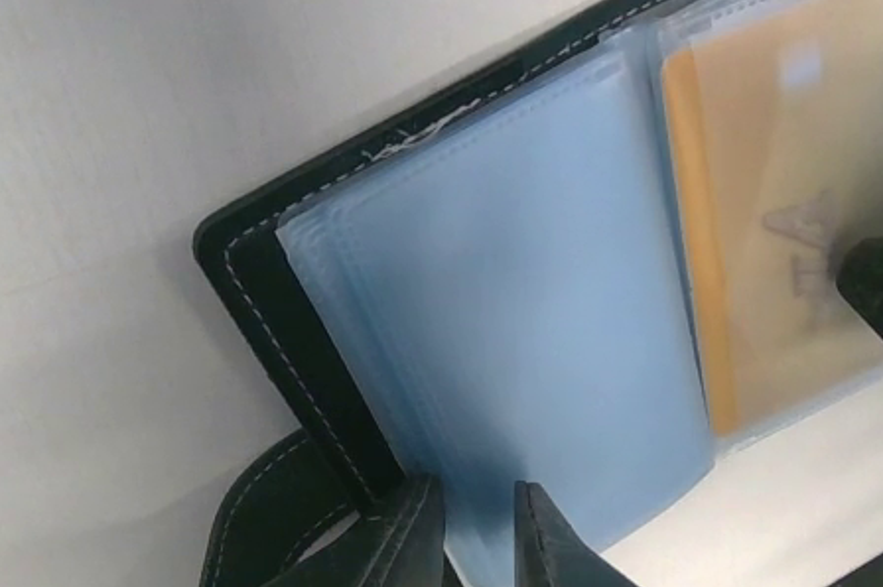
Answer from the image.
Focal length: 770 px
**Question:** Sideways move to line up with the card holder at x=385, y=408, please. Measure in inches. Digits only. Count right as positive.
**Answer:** -0.6

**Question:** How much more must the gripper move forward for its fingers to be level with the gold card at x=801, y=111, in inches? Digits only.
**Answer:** 2.1

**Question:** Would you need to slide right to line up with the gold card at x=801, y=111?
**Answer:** yes

